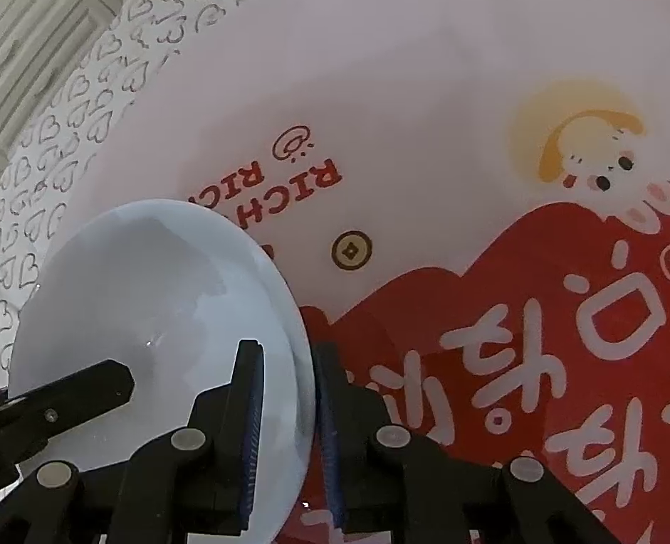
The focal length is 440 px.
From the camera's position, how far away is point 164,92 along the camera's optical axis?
24.0cm

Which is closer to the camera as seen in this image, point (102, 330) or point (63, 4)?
point (102, 330)

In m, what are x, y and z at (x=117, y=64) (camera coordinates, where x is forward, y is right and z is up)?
(0.939, -0.553, 0.538)

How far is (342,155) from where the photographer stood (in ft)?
0.62

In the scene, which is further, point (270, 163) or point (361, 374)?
point (270, 163)

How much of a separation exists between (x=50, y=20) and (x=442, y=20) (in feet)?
5.08

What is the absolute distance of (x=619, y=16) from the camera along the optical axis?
0.525ft

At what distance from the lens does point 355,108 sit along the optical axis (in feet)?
0.64

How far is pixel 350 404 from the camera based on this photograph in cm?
9.4

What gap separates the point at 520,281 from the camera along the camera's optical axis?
15.3cm

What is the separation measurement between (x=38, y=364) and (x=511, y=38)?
254mm

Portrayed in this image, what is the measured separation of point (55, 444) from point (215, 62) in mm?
221

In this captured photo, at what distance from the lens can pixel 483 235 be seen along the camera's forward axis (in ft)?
0.53

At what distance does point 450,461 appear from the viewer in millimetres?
81

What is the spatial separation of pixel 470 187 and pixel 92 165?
22.7 cm

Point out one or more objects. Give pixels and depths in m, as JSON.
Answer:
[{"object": "pale bowl", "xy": [162, 342], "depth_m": 0.162}]

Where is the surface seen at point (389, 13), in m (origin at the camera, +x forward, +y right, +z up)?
(0.202, 0.032, 0.136)

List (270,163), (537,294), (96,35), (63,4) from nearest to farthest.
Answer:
(537,294), (270,163), (63,4), (96,35)
